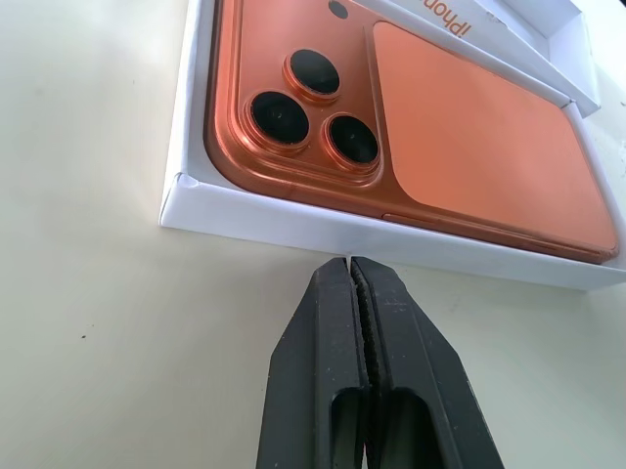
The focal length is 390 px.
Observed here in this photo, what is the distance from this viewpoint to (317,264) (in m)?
0.105

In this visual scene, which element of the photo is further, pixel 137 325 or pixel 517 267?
pixel 517 267

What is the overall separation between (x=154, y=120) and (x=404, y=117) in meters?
0.072

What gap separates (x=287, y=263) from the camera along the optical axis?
102 millimetres

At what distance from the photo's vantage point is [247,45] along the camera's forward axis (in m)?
0.096

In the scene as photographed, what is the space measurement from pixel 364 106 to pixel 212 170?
0.049 meters

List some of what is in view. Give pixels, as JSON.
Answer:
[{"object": "phone", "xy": [440, 147]}]

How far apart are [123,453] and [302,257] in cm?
5.9

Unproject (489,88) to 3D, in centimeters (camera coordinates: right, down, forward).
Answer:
(7.1, -6.0, 15.5)

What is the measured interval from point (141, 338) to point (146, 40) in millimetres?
85

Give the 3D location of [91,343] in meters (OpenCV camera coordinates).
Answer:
(-0.045, 0.022, 0.077)

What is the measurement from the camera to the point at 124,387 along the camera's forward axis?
77mm

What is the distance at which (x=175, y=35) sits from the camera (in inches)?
4.59

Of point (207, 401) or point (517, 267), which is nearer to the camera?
point (207, 401)

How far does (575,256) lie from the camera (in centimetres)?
13.4

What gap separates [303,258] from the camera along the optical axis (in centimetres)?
10.5

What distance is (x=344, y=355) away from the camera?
2.38 inches
